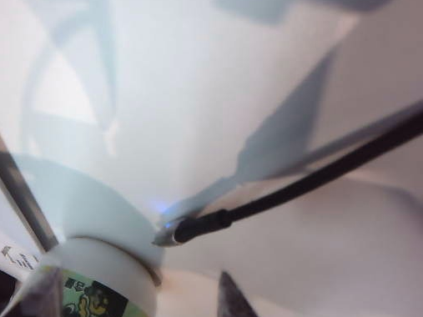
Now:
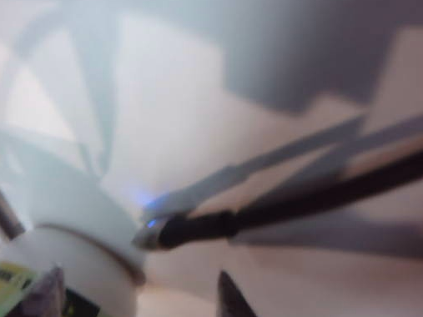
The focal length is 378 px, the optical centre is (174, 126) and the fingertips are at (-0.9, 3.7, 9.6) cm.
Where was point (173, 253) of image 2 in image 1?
[185, 245]
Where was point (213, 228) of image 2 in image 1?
[213, 223]
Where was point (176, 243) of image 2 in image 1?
[187, 238]
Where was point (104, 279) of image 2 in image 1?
[129, 277]
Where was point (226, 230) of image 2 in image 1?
[223, 223]
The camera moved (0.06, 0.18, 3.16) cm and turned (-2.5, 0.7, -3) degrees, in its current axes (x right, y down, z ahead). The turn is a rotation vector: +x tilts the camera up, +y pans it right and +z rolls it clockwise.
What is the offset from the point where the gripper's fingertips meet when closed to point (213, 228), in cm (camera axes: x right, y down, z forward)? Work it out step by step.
Same point in image 1: (213, 223)
Lens distortion: small
With the camera's turn undone = (213, 223) rotated by (2.5, -0.7, 3) degrees = (203, 207)
Disparity in y = 207 − 228 = -21 px
Pixels from centre = 207 − 126 = 81 px
Depth = (focal length × move down − pixels from centre × move ahead) ÷ disparity = (378 × 0.18 − 81 × 3.16) ÷ (-21) = (68.04 − 255.96) ÷ (-21) = -187.92 ÷ (-21) = 8.9 cm
Right of the camera = (x − centre x) × depth ÷ focal length = (213 − 174) × 8.9 ÷ 378 = 0.9 cm
Down from the camera = (y − centre y) × depth ÷ focal length = (228 − 126) × 8.9 ÷ 378 = 2.4 cm
From the fingertips = (right, down, depth) − fingertips = (0.9, 2.4, 8.9) − (-0.9, 3.7, 9.6) = (1.8, -1.3, -0.7) cm
Between the fingers? maybe
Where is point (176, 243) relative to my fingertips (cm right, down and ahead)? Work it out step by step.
Same point in image 1: (187, 238)
Lens distortion: small
With the camera's turn undone = (187, 238) rotated by (2.5, -0.7, 3) degrees = (177, 221)
Disparity in y = 221 − 243 = -22 px
Pixels from centre = 221 − 126 = 95 px
Depth = (focal length × move down − pixels from centre × move ahead) ÷ disparity = (378 × 0.18 − 95 × 3.16) ÷ (-22) = (68.04 − 300.2) ÷ (-22) = -232.16 ÷ (-22) = 10.6 cm
Right of the camera = (x − centre x) × depth ÷ focal length = (176 − 174) × 10.6 ÷ 378 = 0.1 cm
Down from the camera = (y − centre y) × depth ÷ focal length = (243 − 126) × 10.6 ÷ 378 = 3.3 cm
From the fingertips = (right, down, depth) − fingertips = (0.1, 3.3, 10.6) − (-0.9, 3.7, 9.6) = (1.0, -0.4, 1.0) cm
Between the fingers? maybe
